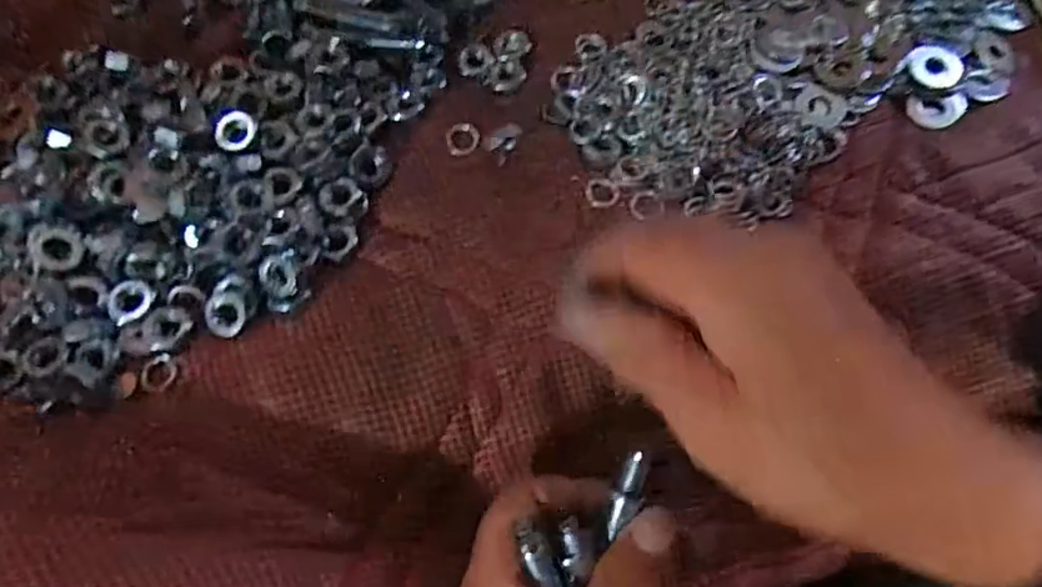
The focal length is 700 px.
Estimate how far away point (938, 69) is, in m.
0.312
